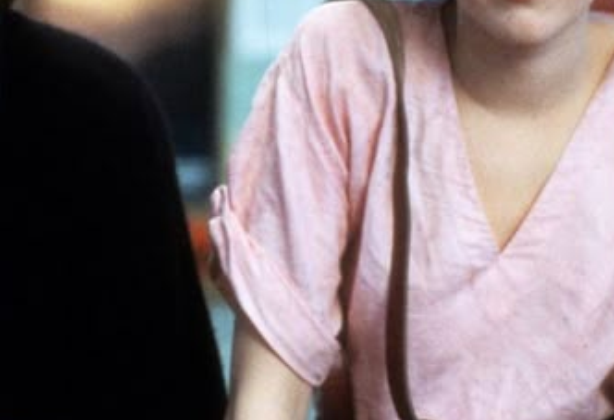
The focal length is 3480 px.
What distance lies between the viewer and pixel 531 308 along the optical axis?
4.03 m

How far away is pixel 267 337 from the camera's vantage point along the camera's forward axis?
3987 millimetres

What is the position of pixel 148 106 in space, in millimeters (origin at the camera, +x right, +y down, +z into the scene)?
(-208, -136, 4564)

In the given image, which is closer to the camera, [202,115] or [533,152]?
[533,152]

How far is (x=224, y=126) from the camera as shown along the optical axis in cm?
984

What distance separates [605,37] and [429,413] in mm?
544

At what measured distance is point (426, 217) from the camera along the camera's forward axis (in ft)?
13.5

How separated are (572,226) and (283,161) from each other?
350 mm

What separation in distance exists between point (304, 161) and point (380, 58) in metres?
0.18

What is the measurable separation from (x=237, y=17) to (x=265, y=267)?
6.37 m

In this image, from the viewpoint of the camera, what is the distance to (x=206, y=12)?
10173 millimetres

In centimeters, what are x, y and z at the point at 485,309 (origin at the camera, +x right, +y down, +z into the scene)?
(21, 12, 402)

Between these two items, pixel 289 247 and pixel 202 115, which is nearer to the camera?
pixel 289 247

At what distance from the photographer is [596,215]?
4.04 metres

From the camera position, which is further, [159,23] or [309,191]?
[159,23]

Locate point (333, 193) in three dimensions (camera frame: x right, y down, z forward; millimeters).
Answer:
(32, -20, 4133)

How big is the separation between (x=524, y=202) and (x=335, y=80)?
0.28 metres

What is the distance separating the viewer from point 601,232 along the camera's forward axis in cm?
403

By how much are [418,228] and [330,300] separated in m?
0.14

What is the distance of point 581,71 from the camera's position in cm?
417

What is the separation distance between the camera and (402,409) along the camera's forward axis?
3955 millimetres
